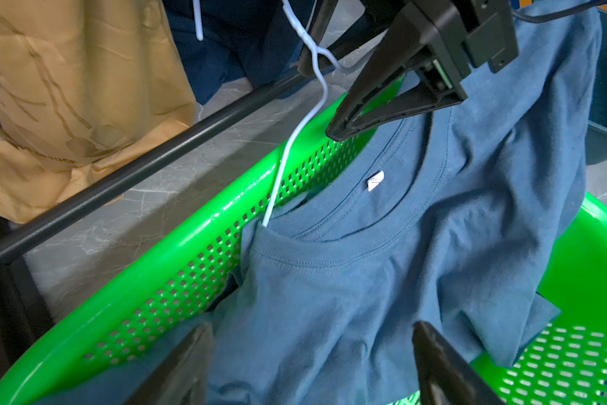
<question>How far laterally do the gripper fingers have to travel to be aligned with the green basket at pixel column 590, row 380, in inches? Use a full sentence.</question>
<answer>The left/right displacement of the green basket at pixel column 590, row 380 relative to the tool tip is 7.0 in to the right.</answer>
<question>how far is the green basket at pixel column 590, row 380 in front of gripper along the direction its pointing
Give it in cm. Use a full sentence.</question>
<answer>For the fingertips to be even with the green basket at pixel column 590, row 380, the arm must advance 4.4 cm.</answer>
